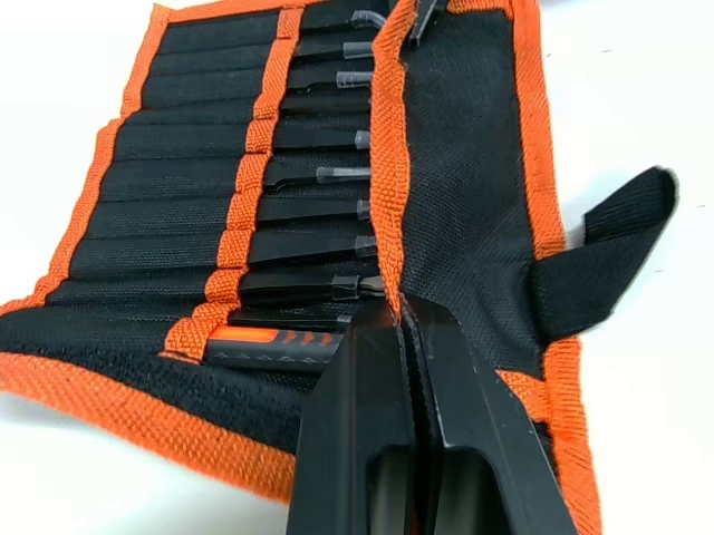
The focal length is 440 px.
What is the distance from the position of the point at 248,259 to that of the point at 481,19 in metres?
0.124

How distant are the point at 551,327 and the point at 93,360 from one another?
11.2cm

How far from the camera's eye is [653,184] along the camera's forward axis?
0.114 m

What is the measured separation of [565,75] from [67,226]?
18.2 centimetres

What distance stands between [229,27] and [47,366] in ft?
0.511

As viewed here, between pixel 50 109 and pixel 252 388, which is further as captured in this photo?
pixel 50 109

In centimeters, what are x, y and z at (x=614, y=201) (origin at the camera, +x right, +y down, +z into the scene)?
(7.0, -1.7, 11.9)

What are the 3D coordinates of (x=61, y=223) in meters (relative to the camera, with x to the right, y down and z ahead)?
(-0.111, -0.015, 0.163)

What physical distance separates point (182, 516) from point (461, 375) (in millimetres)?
83

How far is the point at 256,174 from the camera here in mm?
144

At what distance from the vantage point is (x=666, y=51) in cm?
15.5

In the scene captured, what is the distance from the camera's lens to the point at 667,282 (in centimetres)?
11.6

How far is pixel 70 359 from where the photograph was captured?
105 mm

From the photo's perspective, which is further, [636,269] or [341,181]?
[341,181]

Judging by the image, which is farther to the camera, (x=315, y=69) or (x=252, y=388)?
(x=315, y=69)

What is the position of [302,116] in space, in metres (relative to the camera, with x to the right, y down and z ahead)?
(-0.019, -0.053, 0.156)

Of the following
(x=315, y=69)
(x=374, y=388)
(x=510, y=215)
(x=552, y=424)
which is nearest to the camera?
(x=374, y=388)

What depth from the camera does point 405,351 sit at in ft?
0.239

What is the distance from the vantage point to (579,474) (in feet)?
0.320

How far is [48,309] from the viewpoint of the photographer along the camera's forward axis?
124mm

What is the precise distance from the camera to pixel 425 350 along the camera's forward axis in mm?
69

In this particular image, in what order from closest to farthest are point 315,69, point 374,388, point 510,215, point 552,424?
point 374,388 < point 552,424 < point 510,215 < point 315,69

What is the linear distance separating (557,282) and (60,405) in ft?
0.400
